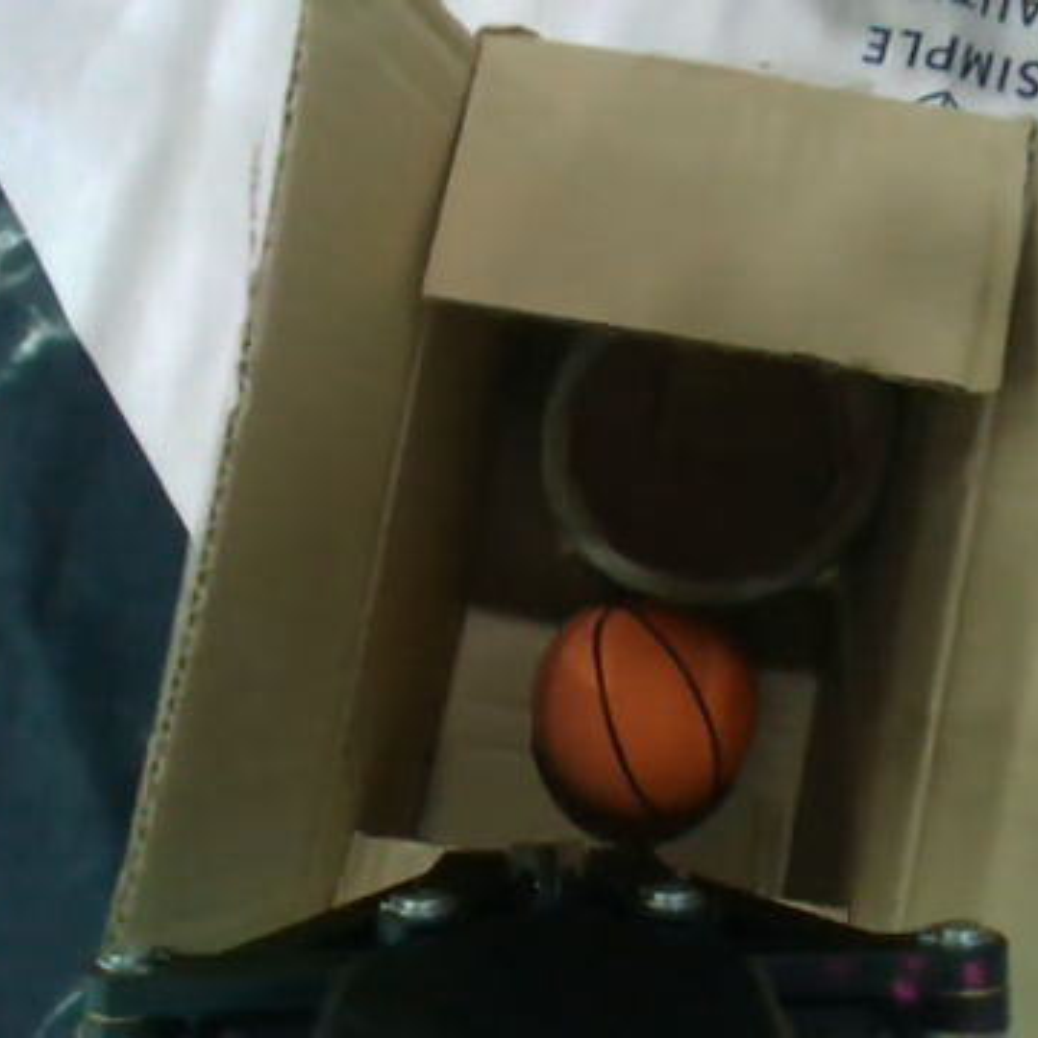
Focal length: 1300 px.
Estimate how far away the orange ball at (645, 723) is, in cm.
32.6
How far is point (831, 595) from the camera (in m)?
0.365
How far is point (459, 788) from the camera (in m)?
0.372
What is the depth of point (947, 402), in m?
0.262
